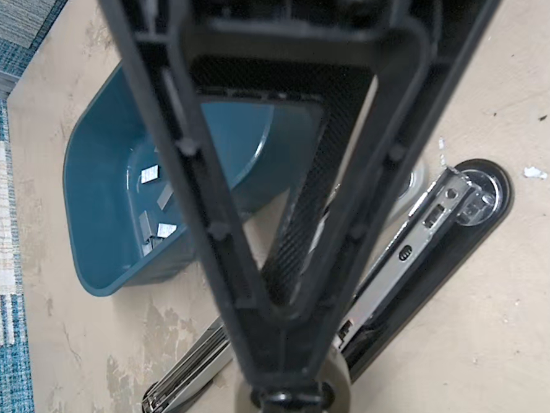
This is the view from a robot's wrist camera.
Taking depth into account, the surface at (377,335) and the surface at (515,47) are 0.17 meters apart.
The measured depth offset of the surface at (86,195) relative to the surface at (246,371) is 0.32 meters.
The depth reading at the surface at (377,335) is 0.24 meters.
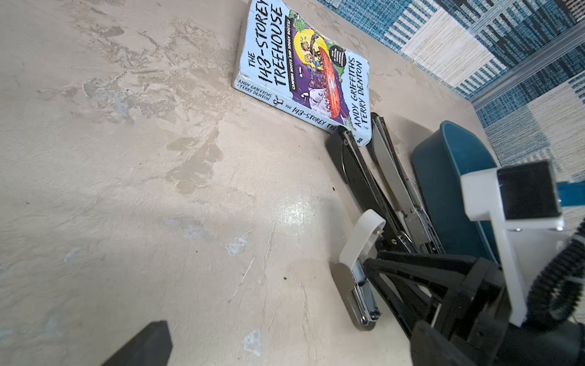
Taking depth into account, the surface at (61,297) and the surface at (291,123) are 0.25 meters apart.
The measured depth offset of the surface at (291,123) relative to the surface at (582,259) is 0.18 meters.
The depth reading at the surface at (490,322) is 0.15 meters.
